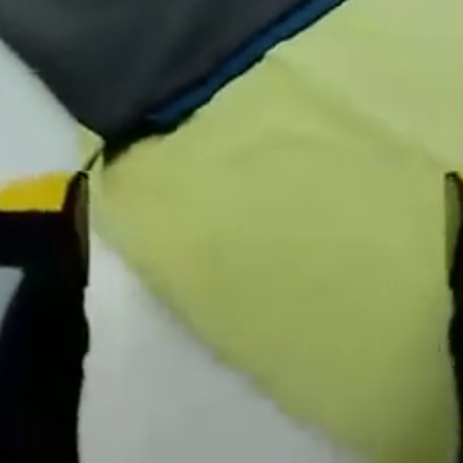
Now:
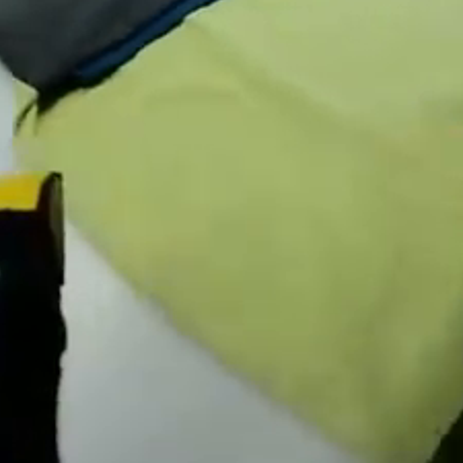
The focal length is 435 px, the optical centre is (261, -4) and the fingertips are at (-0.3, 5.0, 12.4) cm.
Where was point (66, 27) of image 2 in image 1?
[133, 62]
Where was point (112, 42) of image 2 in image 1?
[186, 81]
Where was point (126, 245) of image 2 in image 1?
[199, 304]
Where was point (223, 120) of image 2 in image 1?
[316, 172]
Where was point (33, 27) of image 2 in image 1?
[94, 60]
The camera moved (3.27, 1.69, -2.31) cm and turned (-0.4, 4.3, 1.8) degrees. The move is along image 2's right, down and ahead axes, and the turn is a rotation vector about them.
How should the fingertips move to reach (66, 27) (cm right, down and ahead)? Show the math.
Same point in image 1: (133, 62)
Lens distortion: significant, but it mostly cancels in the depth
Without the rotation = (133, 62) rotated by (0.4, -4.3, -1.8) degrees = (99, 65)
Parallax in y = 65 - 27 = 38 px
Pixels from centre = 65 - (-4) = 69 px
Depth = (focal length * move down - pixels from centre * move ahead) / parallax = (435 * 1.69 - 69 * (-2.31)) / 38 = (735.15 - (-159.39)) / 38 = 894.54 / 38 = 23.5 cm
Right of the camera ~ -11.4 cm
Down from the camera ~ 1.8 cm
From the fingertips = (right, down, depth) - fingertips = (-11.4, 1.8, 23.5) - (-0.3, 5.0, 12.4) = (-11.1, -3.2, 11.1) cm
Is that point where the fingertips would close? no
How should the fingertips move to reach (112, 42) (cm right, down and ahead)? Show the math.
Same point in image 1: (186, 81)
Lens distortion: too large to triangulate
Depth by eye ~ 23.8 cm
Right of the camera ~ -8.6 cm
Down from the camera ~ 2.6 cm
From the fingertips = (right, down, depth) - fingertips = (-8.6, 2.6, 23.8) - (-0.3, 5.0, 12.4) = (-8.3, -2.4, 11.4) cm
Is that point where the fingertips would close? no
